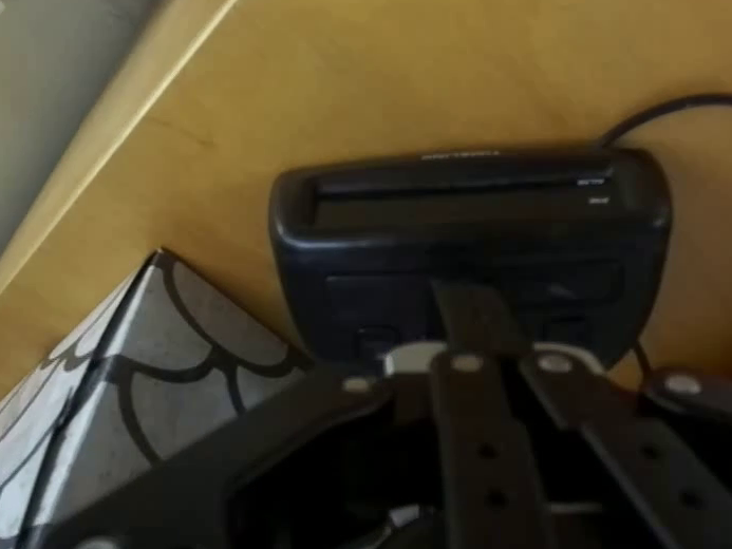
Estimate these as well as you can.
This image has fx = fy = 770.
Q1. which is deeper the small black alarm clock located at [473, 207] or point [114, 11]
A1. Point [114, 11].

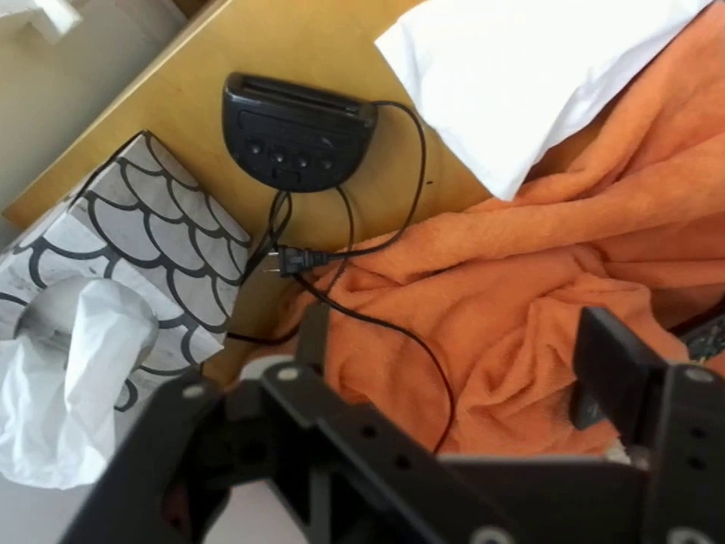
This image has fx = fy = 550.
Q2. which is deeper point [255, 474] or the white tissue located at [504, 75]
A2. The white tissue located at [504, 75].

